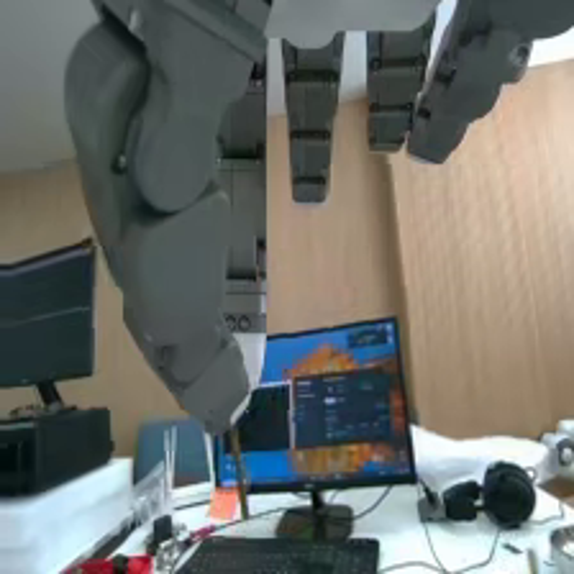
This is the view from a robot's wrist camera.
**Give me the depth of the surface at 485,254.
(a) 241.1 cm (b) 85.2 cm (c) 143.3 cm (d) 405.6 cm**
(a)

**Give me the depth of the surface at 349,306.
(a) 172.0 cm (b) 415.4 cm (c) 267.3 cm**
(c)

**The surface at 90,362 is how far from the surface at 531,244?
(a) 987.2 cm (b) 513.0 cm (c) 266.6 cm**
(c)

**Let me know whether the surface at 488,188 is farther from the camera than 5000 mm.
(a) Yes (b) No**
(b)

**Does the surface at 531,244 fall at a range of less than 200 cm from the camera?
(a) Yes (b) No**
(b)

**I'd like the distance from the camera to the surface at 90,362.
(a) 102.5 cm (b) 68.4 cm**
(a)

